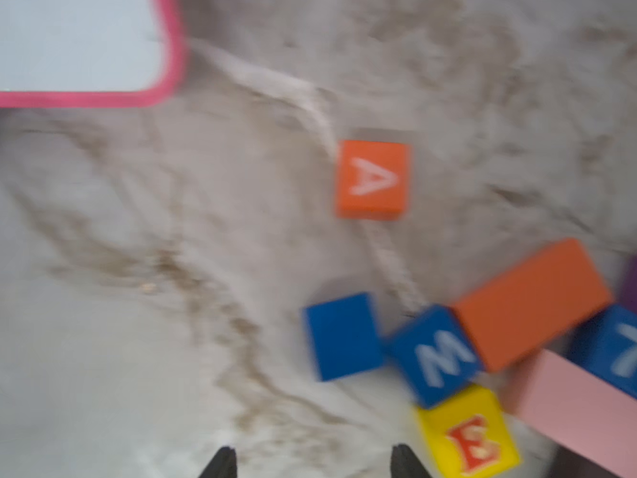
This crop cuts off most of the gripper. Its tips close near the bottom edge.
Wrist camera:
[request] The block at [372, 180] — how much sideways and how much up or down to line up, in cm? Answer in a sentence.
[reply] Relative to where the gripper currently aims, the block at [372, 180] lies 2.3 centimetres to the right and 6.2 centimetres up.
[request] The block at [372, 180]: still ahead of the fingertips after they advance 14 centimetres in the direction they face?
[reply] no
